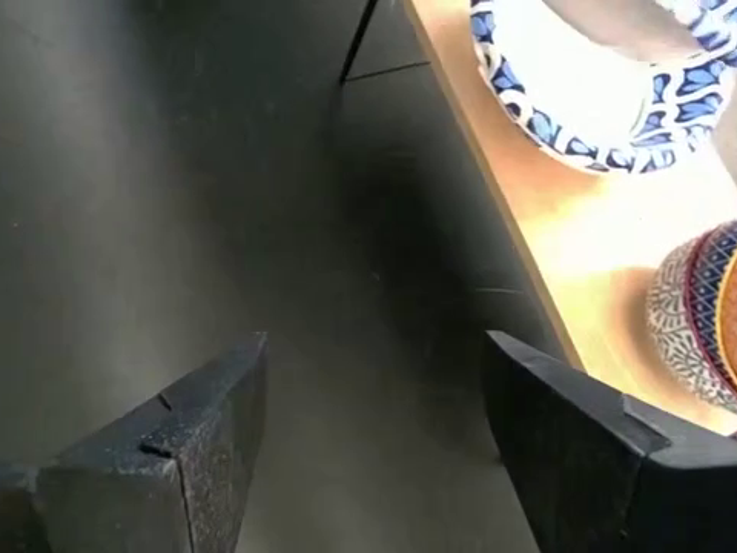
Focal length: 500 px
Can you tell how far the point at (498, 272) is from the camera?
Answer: 49.5 cm
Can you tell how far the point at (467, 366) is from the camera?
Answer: 46.3 cm
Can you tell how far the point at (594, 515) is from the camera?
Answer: 7.1 cm
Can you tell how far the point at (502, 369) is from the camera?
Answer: 9.6 cm
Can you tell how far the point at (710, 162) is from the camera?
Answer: 39.4 cm
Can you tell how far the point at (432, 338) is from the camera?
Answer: 46.0 cm
